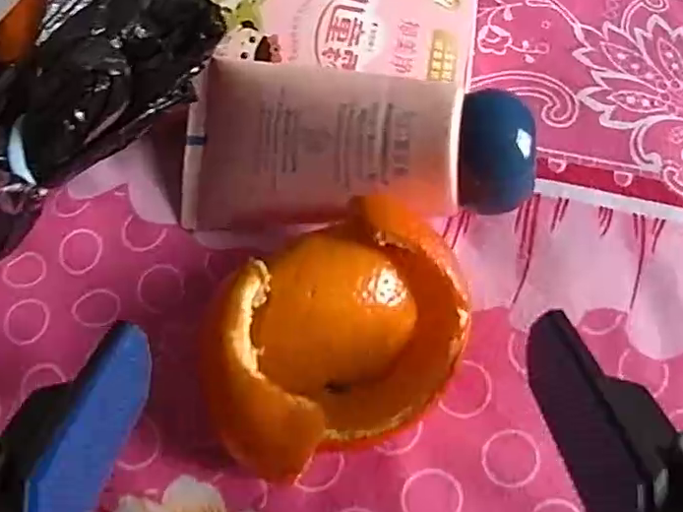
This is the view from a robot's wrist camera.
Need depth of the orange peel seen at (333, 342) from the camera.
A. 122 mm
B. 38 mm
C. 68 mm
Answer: A.
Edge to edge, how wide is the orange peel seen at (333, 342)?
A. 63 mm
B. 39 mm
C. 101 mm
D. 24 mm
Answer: A.
